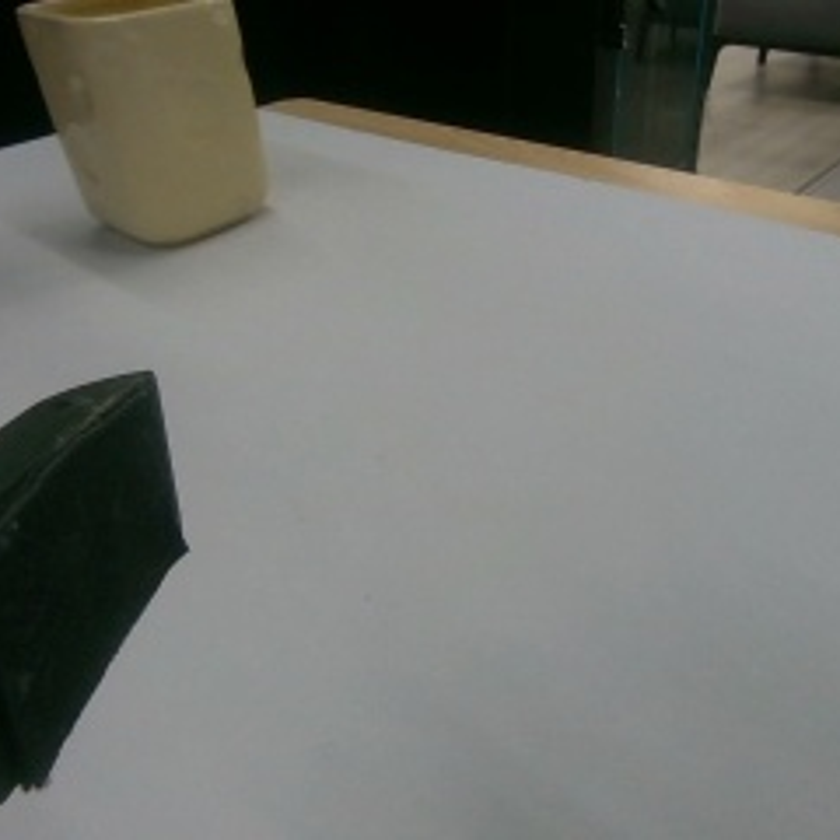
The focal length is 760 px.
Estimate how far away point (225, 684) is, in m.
0.189
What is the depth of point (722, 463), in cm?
24.7
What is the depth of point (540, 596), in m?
0.206
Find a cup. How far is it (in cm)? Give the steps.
Pixel: (155, 120)
Edges: (56, 133), (248, 93)
Apparent span = √((248 − 56)² + (133 − 93)²) = 196 px
Real span ≈ 10.0 cm
Depth = focal length × real span ÷ apparent span = 760 × 10.0 ÷ 196 = 38.8 cm
